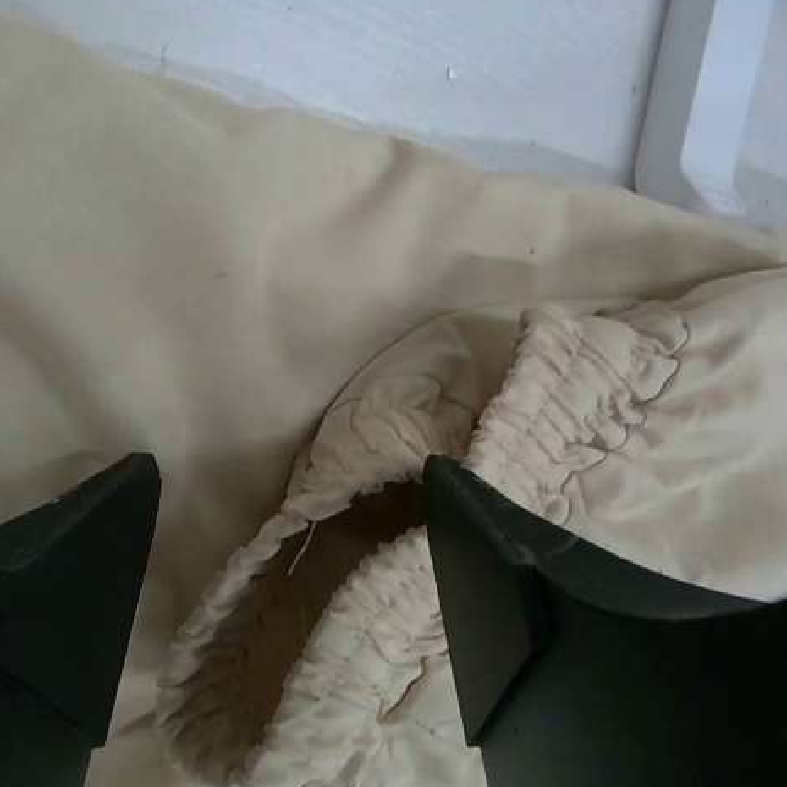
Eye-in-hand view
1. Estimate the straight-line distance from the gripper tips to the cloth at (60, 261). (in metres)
0.068 metres
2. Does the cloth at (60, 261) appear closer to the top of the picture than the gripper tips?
yes
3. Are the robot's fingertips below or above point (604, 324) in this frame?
below
